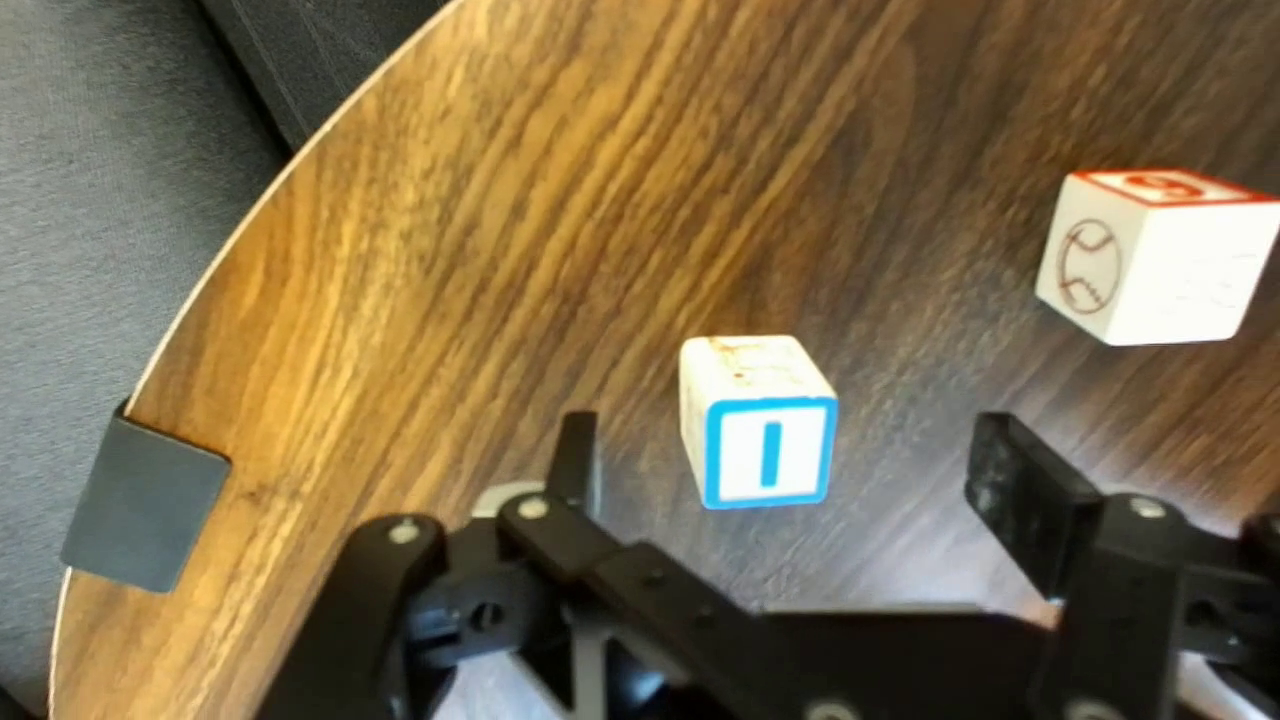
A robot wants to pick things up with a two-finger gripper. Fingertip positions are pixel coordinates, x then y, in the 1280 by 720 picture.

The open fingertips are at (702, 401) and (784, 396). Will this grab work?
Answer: No

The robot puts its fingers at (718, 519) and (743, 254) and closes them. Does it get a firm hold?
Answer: Yes

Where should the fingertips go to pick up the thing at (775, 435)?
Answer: [[638, 404], [845, 393]]

